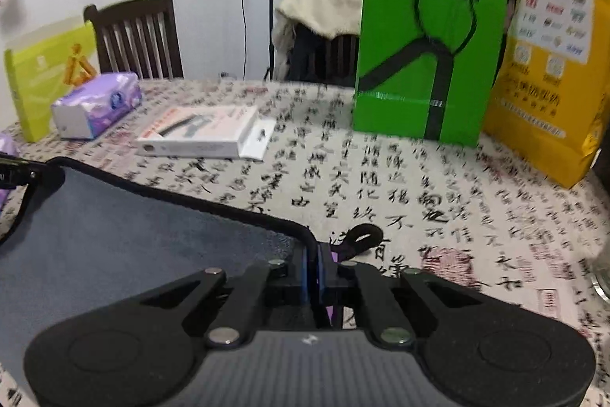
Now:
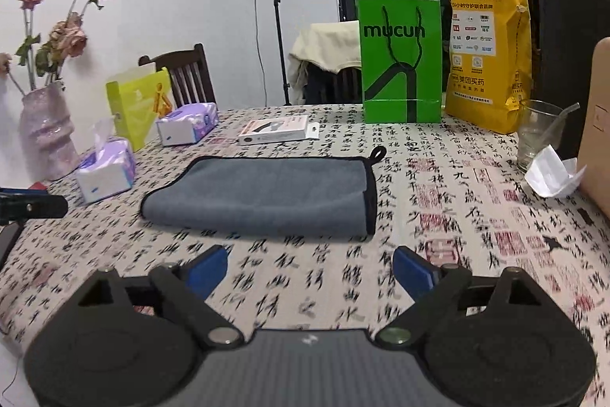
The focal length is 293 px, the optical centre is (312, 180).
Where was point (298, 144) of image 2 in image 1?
[223, 170]
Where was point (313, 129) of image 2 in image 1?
[260, 136]
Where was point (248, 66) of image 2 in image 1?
[230, 20]
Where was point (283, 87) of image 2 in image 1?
[269, 47]
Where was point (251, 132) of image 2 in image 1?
[157, 134]
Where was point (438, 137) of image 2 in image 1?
[477, 187]
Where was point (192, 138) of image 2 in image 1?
[87, 132]
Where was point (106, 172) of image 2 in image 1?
out of view
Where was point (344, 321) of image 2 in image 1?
out of view
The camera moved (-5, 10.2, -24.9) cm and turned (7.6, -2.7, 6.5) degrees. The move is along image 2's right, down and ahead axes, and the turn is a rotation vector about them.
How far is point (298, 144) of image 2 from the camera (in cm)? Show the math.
Match in image 1: (223, 170)
Lens distortion: small
With the camera's turn undone = (223, 170) rotated by (-7.6, 2.7, -6.5) degrees = (239, 218)
Disparity in y = 218 - 144 = 74 px
Pixels from centre = 218 - 180 = 38 px
Depth = (focal length · move down - pixels from centre · move ahead) / disparity = (293 · 10.2 - 38 · (-24.9)) / 74 = (2988.6 - (-946.2)) / 74 = 3934.8 / 74 = 53.2 cm
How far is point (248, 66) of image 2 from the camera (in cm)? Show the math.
Match in image 1: (230, 20)
Lens distortion: too large to triangulate
Depth ≈ 168.3 cm
